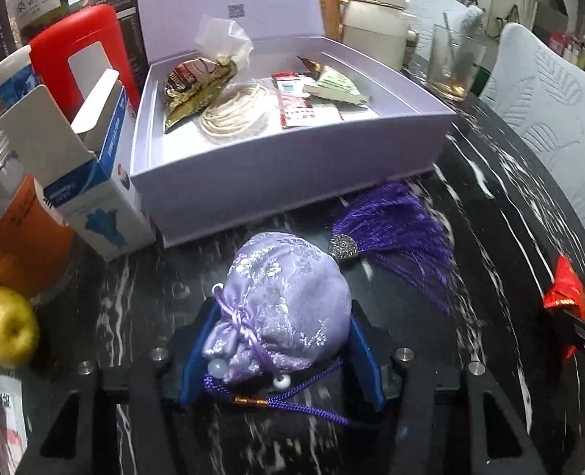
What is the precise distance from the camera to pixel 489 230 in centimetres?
16.4

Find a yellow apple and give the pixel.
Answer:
(5, 325)

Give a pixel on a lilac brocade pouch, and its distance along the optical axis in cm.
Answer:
[287,305], 8.9 cm

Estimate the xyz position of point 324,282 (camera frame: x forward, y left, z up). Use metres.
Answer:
(0.102, -0.013, -0.018)

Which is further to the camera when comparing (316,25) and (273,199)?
(316,25)

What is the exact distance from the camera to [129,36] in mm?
189

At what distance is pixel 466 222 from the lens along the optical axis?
0.167 m

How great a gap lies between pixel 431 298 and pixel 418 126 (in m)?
0.111

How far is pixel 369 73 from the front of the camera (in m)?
0.226

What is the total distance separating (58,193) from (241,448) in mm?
152

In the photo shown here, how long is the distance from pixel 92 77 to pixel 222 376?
0.221m

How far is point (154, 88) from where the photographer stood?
0.208 metres

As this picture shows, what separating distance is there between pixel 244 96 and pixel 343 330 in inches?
8.38

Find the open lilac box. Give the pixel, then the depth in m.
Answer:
(280, 178), 0.143 m

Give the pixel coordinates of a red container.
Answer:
[81,60]

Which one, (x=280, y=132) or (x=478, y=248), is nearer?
(x=280, y=132)

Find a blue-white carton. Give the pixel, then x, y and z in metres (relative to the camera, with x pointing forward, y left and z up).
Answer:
(89, 186), at (0.097, 0.099, 0.025)

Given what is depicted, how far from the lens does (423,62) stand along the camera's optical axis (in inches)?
16.82

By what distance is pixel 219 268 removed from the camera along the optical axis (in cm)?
14.3

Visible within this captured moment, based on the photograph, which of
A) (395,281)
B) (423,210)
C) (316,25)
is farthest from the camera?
(316,25)

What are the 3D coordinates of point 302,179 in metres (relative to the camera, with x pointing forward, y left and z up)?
(0.150, -0.006, 0.034)

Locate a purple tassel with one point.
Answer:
(399, 233)

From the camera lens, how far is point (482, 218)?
0.170 m
